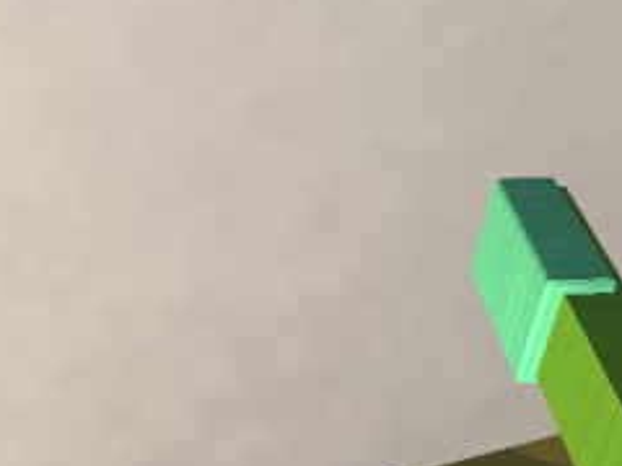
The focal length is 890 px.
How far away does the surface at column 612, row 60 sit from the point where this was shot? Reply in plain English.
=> The distance from the camera to the surface at column 612, row 60 is 52.3 centimetres.
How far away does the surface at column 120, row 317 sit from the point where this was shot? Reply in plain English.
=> The distance from the camera to the surface at column 120, row 317 is 59.9 centimetres.
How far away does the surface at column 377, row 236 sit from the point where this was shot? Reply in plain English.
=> The distance from the camera to the surface at column 377, row 236 is 58.6 centimetres.
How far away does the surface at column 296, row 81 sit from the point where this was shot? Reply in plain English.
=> The distance from the camera to the surface at column 296, row 81 is 49.4 centimetres.
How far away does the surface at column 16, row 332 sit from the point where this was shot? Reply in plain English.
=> The distance from the camera to the surface at column 16, row 332 is 59.3 centimetres.
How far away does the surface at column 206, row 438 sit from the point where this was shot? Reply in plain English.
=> The distance from the camera to the surface at column 206, row 438 is 70.4 centimetres.
